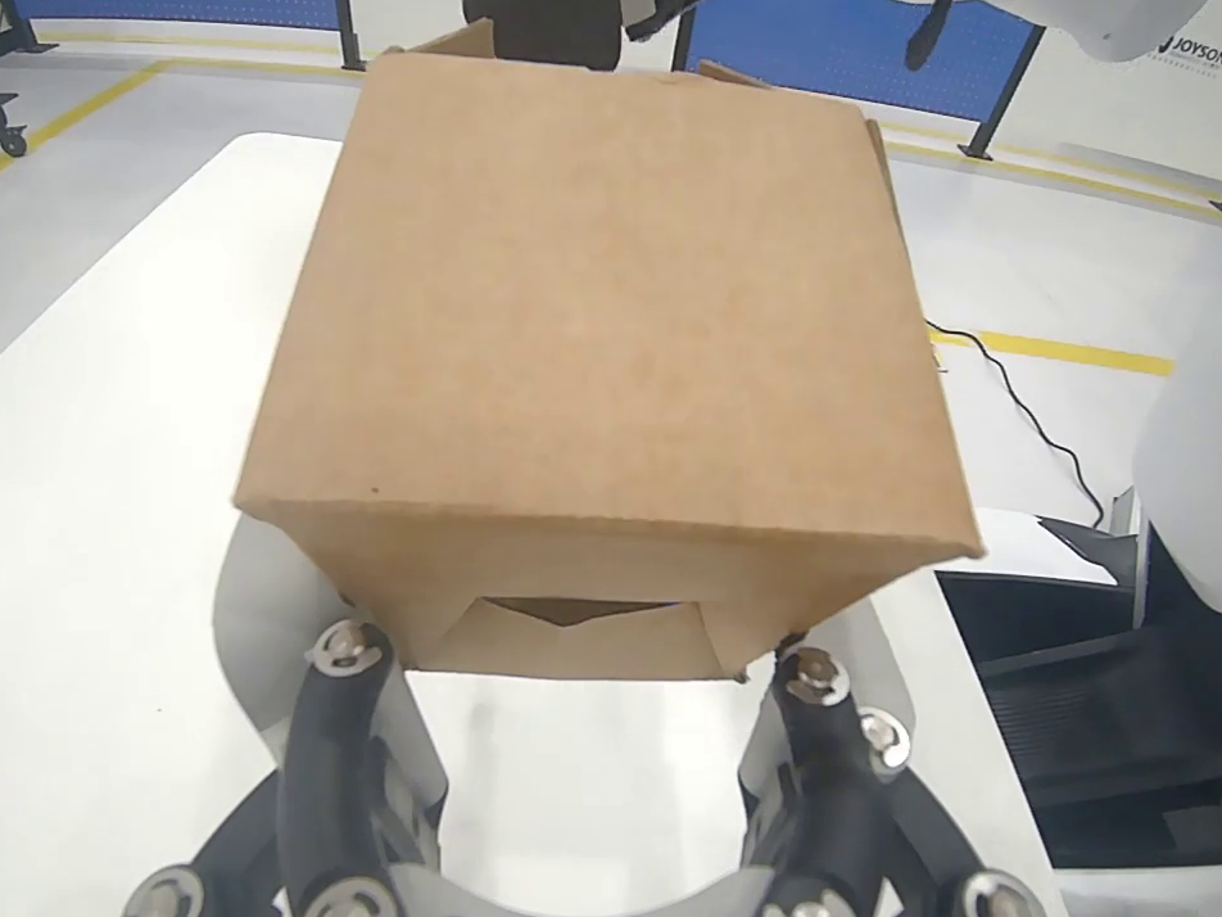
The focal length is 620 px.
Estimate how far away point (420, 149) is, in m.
0.083
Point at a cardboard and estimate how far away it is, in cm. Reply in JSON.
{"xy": [602, 396], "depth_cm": 7.1}
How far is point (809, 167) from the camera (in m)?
0.089
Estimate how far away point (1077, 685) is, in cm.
63.9
